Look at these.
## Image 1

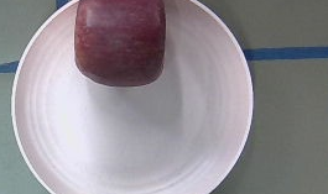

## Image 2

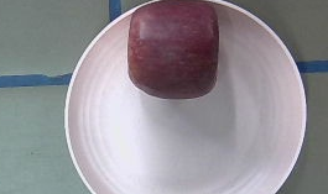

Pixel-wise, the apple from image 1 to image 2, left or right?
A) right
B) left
A)
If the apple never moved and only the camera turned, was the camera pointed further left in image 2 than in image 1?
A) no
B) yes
B)
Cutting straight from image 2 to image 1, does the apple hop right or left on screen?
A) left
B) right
A)
